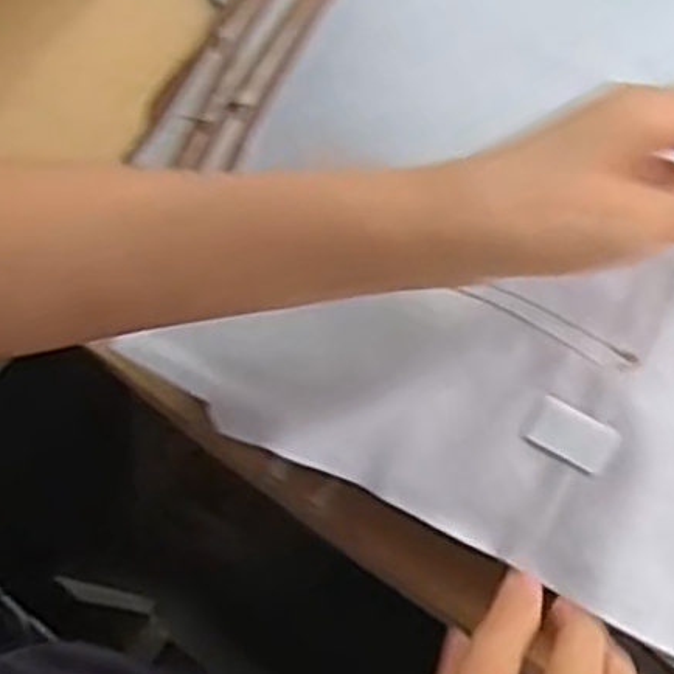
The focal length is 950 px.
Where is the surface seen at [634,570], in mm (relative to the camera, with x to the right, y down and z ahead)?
(117, 91, 365)

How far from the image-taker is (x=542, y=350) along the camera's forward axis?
35.9cm

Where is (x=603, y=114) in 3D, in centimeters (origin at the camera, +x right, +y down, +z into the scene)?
(8.4, -7.0, 28.3)

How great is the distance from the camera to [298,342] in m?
0.391

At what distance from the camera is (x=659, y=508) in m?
0.364

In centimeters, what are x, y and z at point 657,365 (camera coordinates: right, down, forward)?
(12.7, 1.2, 36.1)

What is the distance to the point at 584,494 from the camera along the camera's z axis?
0.365 metres

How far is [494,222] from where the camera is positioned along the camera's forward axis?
0.278 metres

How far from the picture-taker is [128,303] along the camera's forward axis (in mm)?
335

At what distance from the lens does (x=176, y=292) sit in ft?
1.084

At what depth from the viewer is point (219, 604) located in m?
0.816

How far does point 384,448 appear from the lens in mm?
363
